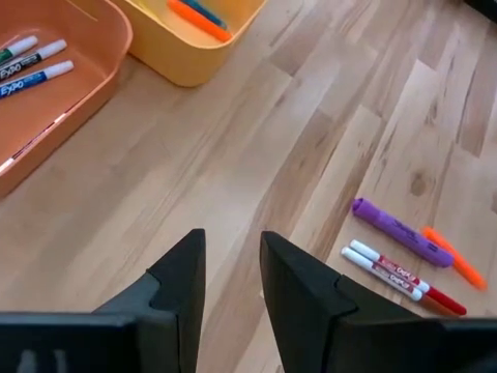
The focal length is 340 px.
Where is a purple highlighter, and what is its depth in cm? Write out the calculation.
Location: (363, 208)
Edges: (353, 202), (452, 265)
Apparent span = √((452 - 353)² + (265 - 202)²) = 117 px
Real span ≈ 12.5 cm
Distance = focal length × real span / apparent span = 340 × 12.5 / 117 = 36.3 cm
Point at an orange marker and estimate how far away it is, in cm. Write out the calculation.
Location: (465, 268)
Edges: (424, 228), (485, 289)
Apparent span = √((485 - 424)² + (289 - 228)²) = 86 px
Real span ≈ 9.0 cm
Distance = focal length × real span / apparent span = 340 × 9.0 / 86 = 35.6 cm
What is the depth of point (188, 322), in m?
0.066
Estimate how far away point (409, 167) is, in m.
0.407
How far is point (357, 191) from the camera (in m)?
0.375
